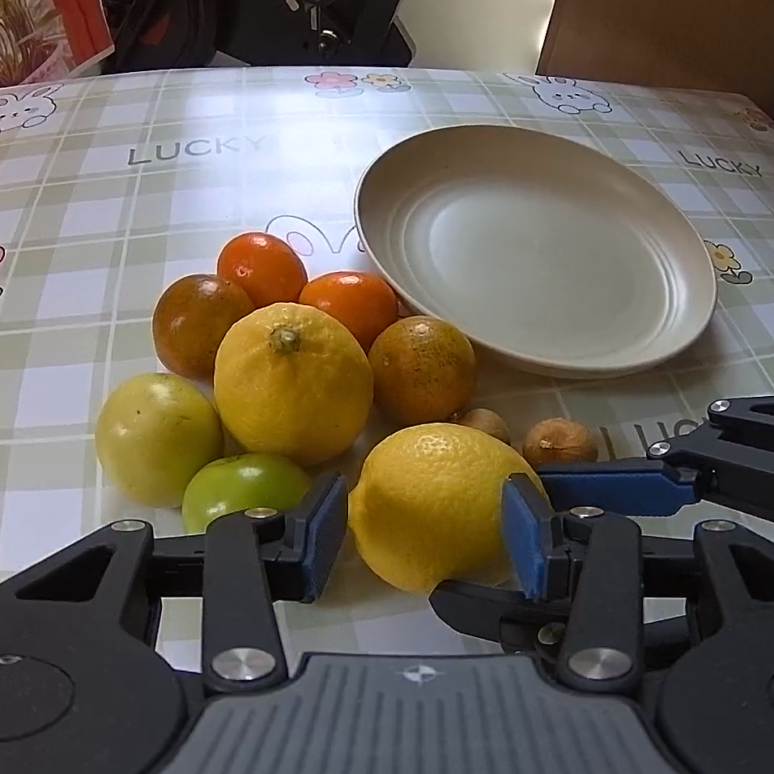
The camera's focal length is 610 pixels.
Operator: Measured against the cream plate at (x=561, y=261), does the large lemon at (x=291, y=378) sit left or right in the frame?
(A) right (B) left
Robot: B
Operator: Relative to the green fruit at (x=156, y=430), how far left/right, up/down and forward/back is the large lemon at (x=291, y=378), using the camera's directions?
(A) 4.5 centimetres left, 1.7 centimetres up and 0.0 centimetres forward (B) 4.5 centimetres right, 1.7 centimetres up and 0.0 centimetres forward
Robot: B
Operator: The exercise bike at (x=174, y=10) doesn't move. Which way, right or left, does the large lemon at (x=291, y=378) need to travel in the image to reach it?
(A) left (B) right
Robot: A
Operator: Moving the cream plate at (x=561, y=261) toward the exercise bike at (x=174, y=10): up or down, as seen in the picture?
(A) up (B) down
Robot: A
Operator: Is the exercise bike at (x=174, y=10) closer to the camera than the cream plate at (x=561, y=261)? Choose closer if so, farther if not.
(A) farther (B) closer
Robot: A
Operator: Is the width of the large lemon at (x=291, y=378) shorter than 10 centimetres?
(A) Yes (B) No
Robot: A
